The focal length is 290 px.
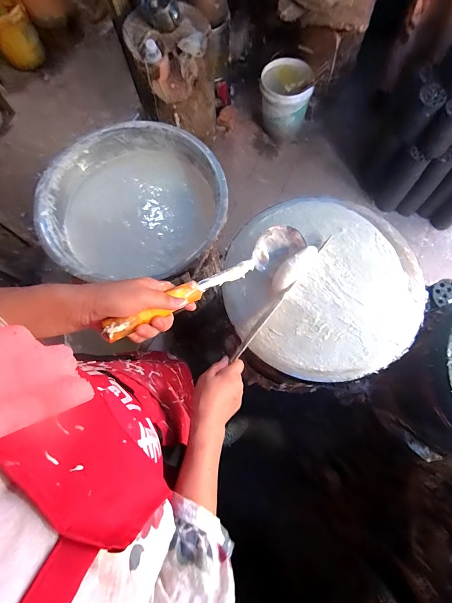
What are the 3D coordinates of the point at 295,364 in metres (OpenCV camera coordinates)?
(0.123, 0.115, 0.503)

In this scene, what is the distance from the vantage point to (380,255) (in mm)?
555

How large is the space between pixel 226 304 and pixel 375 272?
0.285 metres

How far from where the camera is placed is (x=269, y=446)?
3.826ft

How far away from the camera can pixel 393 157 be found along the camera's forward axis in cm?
133.2

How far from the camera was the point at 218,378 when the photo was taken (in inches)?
17.33

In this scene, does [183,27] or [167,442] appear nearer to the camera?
[167,442]

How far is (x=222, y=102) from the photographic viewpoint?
5.887 feet

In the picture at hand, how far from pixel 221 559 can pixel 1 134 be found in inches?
98.03

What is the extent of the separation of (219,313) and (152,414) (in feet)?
3.109

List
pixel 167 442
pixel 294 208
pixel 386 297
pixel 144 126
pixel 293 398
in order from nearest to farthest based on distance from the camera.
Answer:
1. pixel 167 442
2. pixel 386 297
3. pixel 294 208
4. pixel 144 126
5. pixel 293 398

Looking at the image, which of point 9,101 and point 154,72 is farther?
point 9,101

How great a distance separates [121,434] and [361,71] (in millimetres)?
2157

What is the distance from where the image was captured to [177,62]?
1.412m

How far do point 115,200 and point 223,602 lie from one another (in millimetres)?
951

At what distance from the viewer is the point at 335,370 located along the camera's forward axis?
49.2 centimetres

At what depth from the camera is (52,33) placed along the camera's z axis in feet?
6.641

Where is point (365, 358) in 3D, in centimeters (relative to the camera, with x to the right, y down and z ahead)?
(24.6, 10.3, 49.4)

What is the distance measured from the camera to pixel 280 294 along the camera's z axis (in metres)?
0.521

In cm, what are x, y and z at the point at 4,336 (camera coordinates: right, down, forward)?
(-16.6, 2.8, 23.0)

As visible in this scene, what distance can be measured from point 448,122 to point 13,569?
1.572 metres

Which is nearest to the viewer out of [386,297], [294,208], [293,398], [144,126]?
[386,297]
